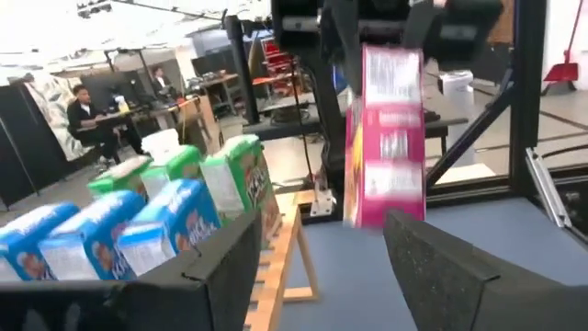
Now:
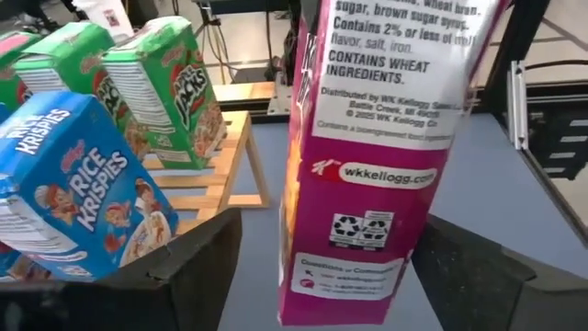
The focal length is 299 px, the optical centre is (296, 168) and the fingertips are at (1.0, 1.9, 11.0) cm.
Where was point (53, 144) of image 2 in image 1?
[184, 208]
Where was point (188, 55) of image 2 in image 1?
[255, 160]
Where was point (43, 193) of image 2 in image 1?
[178, 239]
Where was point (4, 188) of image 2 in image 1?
[161, 231]
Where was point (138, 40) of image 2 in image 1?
[224, 150]
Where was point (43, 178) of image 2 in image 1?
[179, 229]
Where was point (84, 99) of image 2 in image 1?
[198, 183]
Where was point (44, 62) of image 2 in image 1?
[161, 171]
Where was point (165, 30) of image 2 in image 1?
[243, 143]
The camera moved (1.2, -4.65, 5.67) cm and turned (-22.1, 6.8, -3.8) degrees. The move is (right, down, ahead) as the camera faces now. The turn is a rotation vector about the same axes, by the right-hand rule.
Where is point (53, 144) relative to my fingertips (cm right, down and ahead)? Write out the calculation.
Match in image 1: (184, 208)
Lens distortion: small
With the camera's turn undone = (184, 208) rotated by (22.1, -6.8, 3.8) degrees = (138, 80)
Parallax in x = 138 - 53 = 85 px
Pixels from centre = 138 - 296 = -158 px
Depth = (focal length · move right - pixels from centre · move ahead) / parallax = (299 · 1.2 - (-158) · 5.67) / 85 = (358.8 - (-895.86)) / 85 = 1254.66 / 85 = 14.8 cm
Right of the camera ≈ -12.2 cm
Down from the camera ≈ -1.2 cm
From the fingertips = (right, down, depth) - fingertips = (-12.2, -1.2, 14.8) - (1.0, 1.9, 11.0) = (-13.2, -3.1, 3.8) cm
Between the fingers? no
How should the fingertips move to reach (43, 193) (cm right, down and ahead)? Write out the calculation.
Match in image 1: (178, 239)
Lens distortion: small
With the camera's turn undone = (178, 239) rotated by (22.1, -6.8, 3.8) degrees = (135, 113)
Parallax in x = 135 - 43 = 92 px
Pixels from centre = 135 - 296 = -161 px
Depth = (focal length · move right - pixels from centre · move ahead) / parallax = (299 · 1.2 - (-161) · 5.67) / 92 = (358.8 - (-912.87)) / 92 = 1271.67 / 92 = 13.8 cm
Right of the camera ≈ -11.9 cm
Down from the camera ≈ 1.2 cm
From the fingertips = (right, down, depth) - fingertips = (-11.9, 1.2, 13.8) - (1.0, 1.9, 11.0) = (-12.9, -0.7, 2.8) cm
Between the fingers? no
